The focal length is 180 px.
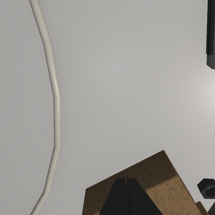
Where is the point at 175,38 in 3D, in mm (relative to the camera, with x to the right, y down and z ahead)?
(48, -48, 123)

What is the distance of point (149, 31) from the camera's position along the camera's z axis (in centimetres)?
12.1

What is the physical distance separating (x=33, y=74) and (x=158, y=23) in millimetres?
97

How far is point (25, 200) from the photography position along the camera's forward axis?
174 millimetres

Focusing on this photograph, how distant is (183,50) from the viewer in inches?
4.94

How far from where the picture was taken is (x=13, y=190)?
16.9 centimetres

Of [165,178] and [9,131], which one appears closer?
[165,178]

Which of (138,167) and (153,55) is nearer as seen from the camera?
(153,55)

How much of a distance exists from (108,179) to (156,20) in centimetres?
13.6

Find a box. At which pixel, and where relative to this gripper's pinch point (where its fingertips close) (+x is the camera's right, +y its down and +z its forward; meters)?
(153, 183), offset (0.026, 0.018, 0.044)

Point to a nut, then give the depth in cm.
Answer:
(206, 185), 15.7 cm

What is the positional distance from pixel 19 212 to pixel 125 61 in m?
0.183

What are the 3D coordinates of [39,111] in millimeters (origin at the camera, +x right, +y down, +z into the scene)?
(-55, 3, 142)

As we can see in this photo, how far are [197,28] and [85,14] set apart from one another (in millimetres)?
77

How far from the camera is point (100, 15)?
4.64 inches

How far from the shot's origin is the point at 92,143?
152 millimetres

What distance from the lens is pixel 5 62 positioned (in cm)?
12.9

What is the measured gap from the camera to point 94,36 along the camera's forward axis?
123 mm
